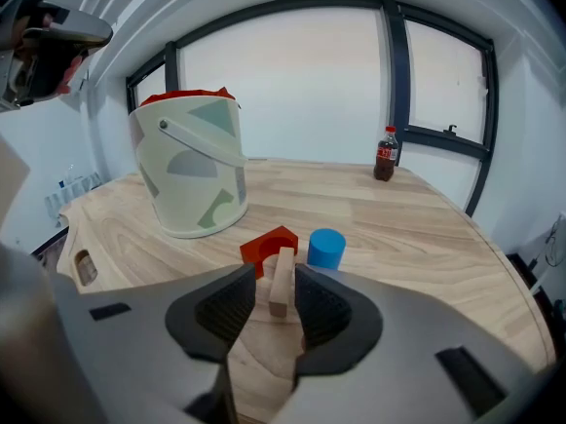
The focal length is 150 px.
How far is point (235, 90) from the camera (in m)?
0.93
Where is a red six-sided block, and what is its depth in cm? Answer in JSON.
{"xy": [269, 244], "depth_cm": 16.6}
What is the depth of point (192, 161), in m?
0.17
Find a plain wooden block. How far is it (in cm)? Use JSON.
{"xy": [279, 281], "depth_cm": 11.5}
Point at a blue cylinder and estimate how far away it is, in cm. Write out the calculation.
Position in the image: (325, 248)
Opposite edges: (308, 245), (344, 251)
Size in pixels = √((344 − 308)² + (251 − 245)²) = 36 px
Physical size ≈ 2.8 cm
Depth = focal length × physical size ÷ size in pixels = 150 × 2.8 ÷ 36 = 11.7 cm
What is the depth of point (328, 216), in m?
0.25
